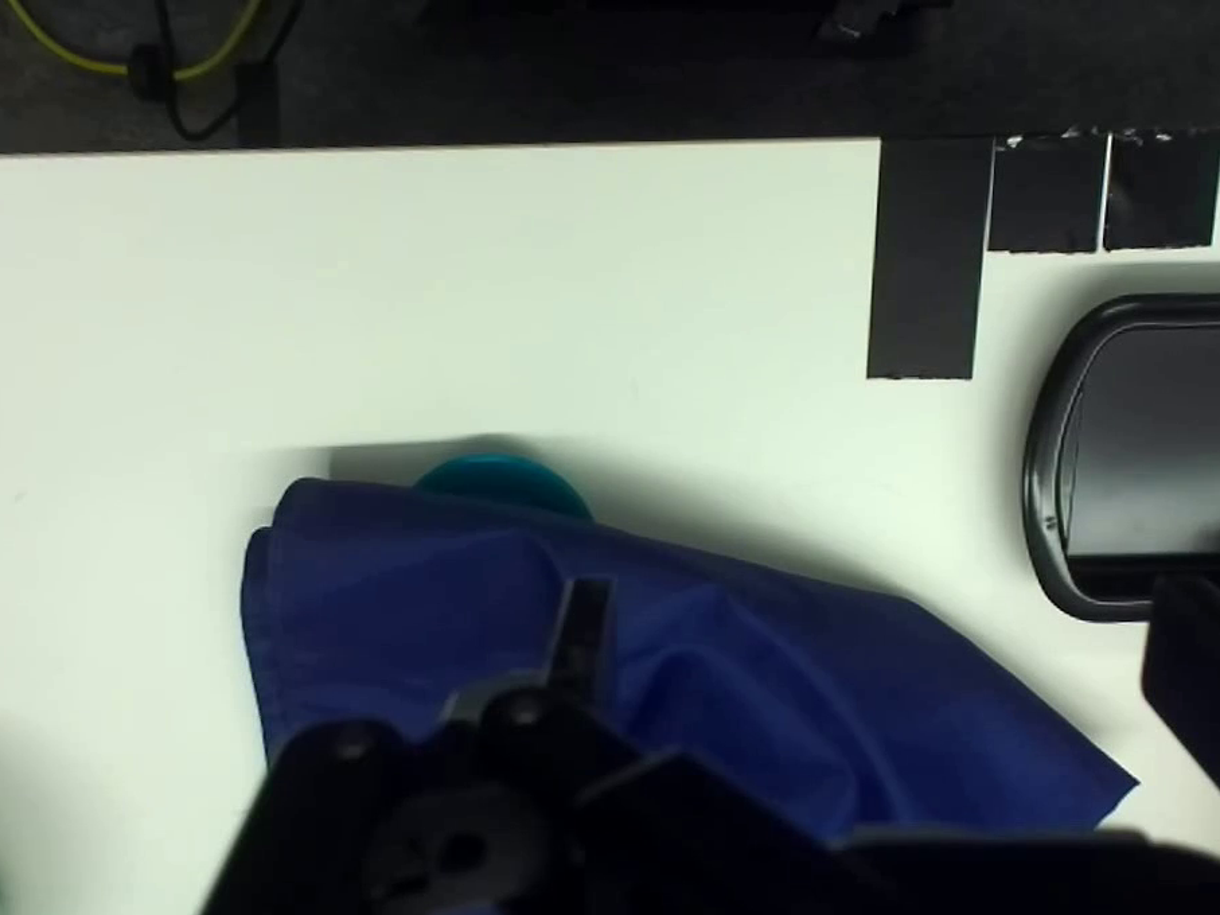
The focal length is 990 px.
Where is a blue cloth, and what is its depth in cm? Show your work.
Location: (798, 677)
Endpoints: (243, 604), (1088, 740)
Span in pixels = √((1088 − 243)² + (740 − 604)²) = 856 px
True span ≈ 41.4 cm
Distance from the camera = focal length × true span ÷ span in pixels = 990 × 41.4 ÷ 856 = 47.9 cm
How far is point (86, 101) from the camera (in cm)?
114.2
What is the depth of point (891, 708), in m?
0.448
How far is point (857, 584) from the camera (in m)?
0.496
